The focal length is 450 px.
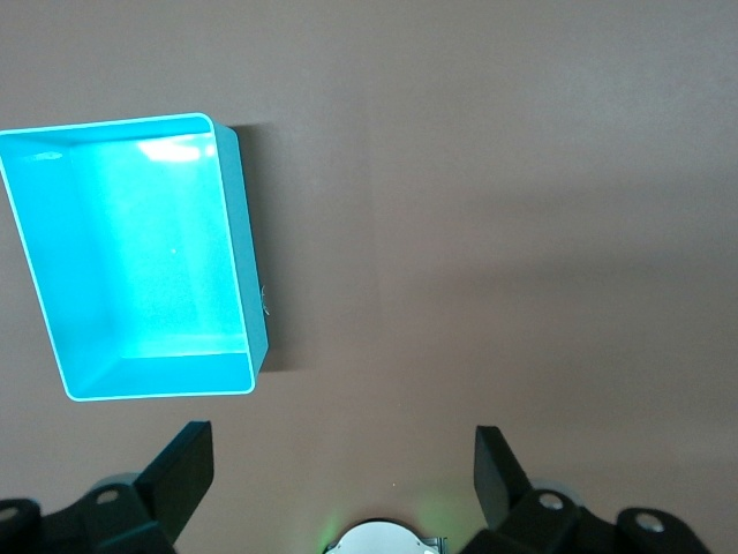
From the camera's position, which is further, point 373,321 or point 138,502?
point 373,321

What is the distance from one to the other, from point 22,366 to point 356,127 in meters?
0.599

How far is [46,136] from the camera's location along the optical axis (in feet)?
1.605

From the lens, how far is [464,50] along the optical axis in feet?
1.710

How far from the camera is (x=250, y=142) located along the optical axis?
55.8cm

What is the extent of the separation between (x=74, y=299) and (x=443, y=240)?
478 millimetres

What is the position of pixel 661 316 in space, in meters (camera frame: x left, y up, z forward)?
(-0.388, -0.047, 0.597)

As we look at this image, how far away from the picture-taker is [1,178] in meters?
0.582

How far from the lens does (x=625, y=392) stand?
0.628 meters

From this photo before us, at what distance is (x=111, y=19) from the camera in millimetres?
527

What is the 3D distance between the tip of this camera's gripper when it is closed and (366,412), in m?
0.505

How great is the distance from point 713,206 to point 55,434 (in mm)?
983

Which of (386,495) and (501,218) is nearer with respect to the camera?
(501,218)

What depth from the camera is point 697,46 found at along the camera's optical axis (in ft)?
1.674

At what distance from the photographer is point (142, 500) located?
11.4 cm

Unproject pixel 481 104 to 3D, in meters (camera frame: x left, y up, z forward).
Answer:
(-0.131, 0.214, 0.536)

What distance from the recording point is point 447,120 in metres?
0.542

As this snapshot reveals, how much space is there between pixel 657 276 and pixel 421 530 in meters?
0.514

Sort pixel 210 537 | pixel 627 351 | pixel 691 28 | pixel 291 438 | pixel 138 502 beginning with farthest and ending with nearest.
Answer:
pixel 210 537, pixel 291 438, pixel 627 351, pixel 691 28, pixel 138 502

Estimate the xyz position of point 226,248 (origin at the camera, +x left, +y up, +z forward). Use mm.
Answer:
(195, 44, 595)

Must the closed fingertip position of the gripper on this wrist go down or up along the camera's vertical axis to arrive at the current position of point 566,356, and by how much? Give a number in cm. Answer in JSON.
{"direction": "down", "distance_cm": 4.0}

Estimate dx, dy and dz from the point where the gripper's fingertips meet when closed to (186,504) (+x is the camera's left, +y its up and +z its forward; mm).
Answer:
(45, -4, -32)

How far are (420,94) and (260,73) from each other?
0.195 m

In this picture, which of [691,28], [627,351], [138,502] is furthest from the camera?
[627,351]

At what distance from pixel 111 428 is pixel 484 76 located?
0.726 m

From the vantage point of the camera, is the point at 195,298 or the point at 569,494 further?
the point at 569,494

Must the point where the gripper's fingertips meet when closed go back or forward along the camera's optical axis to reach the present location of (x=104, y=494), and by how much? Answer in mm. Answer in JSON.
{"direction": "back", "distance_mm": 57}
